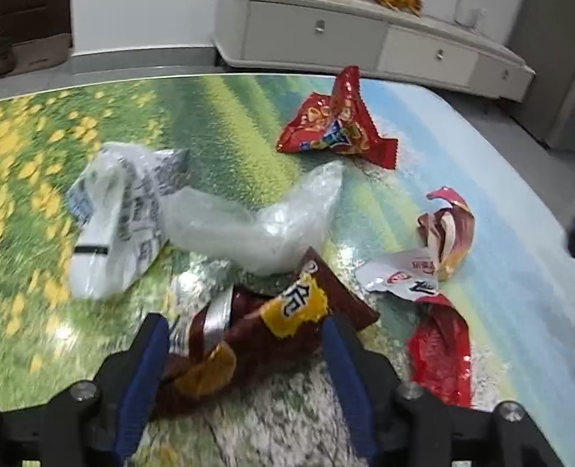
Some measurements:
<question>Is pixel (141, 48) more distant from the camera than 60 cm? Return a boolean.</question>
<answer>True</answer>
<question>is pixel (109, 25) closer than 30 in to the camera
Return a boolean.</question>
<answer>False</answer>
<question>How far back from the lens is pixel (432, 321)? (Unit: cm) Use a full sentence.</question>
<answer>Seen from the camera, pixel (432, 321) lies at a depth of 17.6 cm.</answer>
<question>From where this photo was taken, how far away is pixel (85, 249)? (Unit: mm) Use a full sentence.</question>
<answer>Pixel (85, 249) has a depth from the camera of 145 mm.</answer>
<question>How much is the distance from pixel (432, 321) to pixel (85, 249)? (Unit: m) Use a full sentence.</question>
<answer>Pixel (432, 321) and pixel (85, 249) are 0.175 m apart.</answer>
